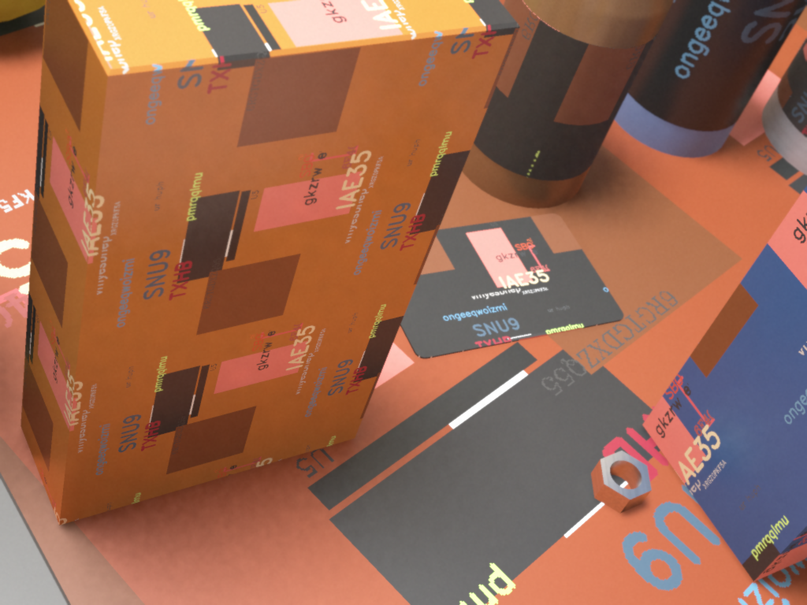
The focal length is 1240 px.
viewer distance to the point at (790,329) ... 13.9 inches
farther from camera (the nut @ (625,471) vs the box @ (233,225)) ... the nut
the point at (738,276) depth ... 19.1 inches
camera range to the card @ (503,287) ... 17.5 inches
the point at (677,57) z distance from camera ... 19.4 inches
shallower of the point at (587,184) and the point at (325,343) ... the point at (325,343)
distance from camera to the point at (80,406) ... 11.9 inches
